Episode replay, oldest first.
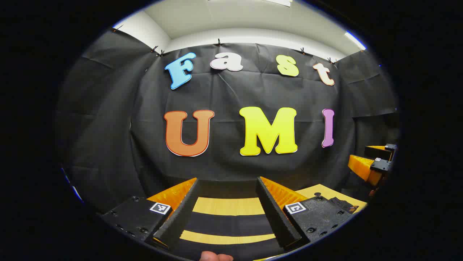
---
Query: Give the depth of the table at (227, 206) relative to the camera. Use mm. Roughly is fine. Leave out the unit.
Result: 517
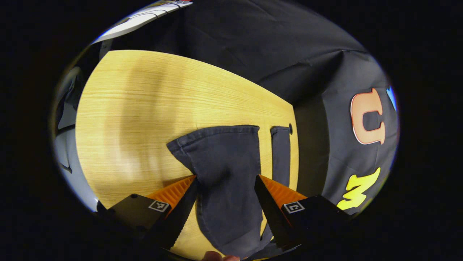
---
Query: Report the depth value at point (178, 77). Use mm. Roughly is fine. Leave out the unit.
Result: 141
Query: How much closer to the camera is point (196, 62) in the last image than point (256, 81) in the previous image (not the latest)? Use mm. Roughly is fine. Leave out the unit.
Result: 410
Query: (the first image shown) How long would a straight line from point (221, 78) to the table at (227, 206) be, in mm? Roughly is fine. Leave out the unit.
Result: 804
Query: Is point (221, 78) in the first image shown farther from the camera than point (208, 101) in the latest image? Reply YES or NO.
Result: YES.
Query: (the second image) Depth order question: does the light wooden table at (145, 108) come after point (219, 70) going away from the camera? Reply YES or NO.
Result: NO.
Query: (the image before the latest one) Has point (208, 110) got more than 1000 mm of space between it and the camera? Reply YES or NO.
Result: NO.
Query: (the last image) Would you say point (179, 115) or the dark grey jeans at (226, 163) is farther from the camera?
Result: dark grey jeans at (226, 163)
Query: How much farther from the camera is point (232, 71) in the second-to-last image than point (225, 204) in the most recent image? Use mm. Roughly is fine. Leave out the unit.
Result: 414
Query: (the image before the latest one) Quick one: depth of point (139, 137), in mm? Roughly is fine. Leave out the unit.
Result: 551
